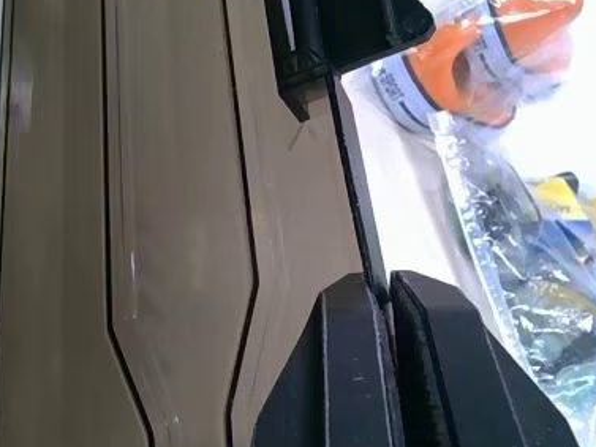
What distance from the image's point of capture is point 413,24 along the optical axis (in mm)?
112

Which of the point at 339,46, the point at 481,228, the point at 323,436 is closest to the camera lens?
the point at 323,436

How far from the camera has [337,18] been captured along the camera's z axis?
0.380ft

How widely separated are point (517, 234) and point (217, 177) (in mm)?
309

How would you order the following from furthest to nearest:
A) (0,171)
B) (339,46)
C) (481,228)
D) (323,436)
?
1. (481,228)
2. (0,171)
3. (339,46)
4. (323,436)

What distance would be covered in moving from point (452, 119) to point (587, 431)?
8.61 inches

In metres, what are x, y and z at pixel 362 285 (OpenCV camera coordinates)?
(0.010, 0.009, 0.091)

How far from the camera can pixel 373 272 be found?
0.099 m

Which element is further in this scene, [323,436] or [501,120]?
[501,120]

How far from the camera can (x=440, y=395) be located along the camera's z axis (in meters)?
0.066

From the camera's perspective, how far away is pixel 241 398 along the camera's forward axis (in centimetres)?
11.7

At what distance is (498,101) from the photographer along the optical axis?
1.499 feet

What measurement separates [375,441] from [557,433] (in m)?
0.018

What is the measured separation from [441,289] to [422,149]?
0.360m

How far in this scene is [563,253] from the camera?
0.405 m

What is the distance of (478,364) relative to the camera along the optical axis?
2.69 inches

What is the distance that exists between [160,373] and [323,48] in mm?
72

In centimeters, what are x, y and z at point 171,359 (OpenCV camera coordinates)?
(-2.6, 2.8, 12.6)

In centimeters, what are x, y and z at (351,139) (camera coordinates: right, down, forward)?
(1.0, -1.5, 11.7)

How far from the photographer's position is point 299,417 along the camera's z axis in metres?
0.065

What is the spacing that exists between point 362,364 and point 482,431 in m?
0.015

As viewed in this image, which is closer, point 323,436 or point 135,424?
point 323,436

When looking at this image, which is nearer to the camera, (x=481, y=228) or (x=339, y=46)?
(x=339, y=46)
